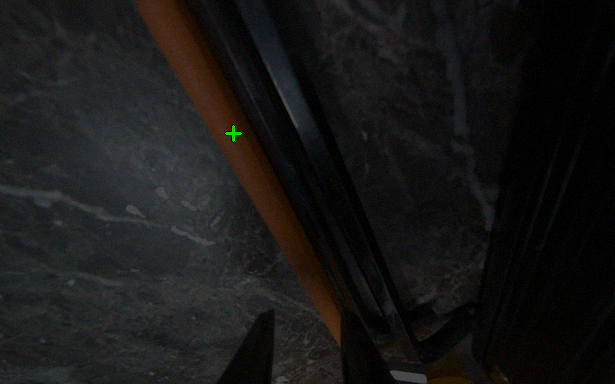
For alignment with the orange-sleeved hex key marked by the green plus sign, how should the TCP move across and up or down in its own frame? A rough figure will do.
left by 22 mm / up by 75 mm
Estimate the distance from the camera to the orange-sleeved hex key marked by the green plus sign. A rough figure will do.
64 mm
